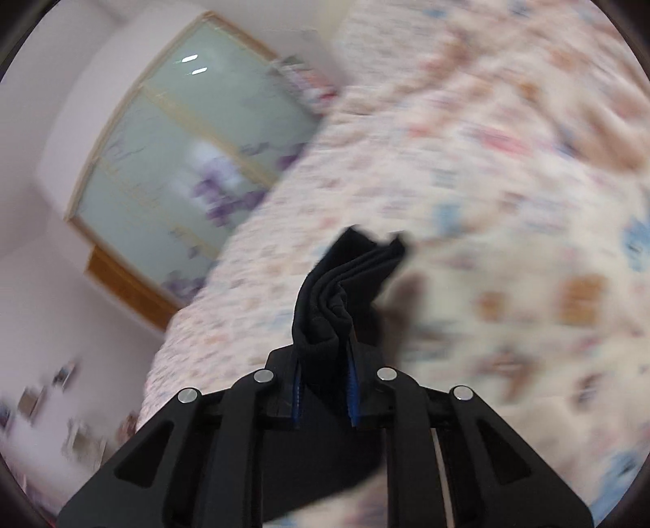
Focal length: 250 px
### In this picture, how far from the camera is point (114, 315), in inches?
99.2 in

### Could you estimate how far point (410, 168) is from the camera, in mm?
308 mm

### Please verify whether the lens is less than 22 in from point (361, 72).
nope

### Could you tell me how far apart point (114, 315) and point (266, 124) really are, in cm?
316.2 cm

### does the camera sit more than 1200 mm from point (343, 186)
nope

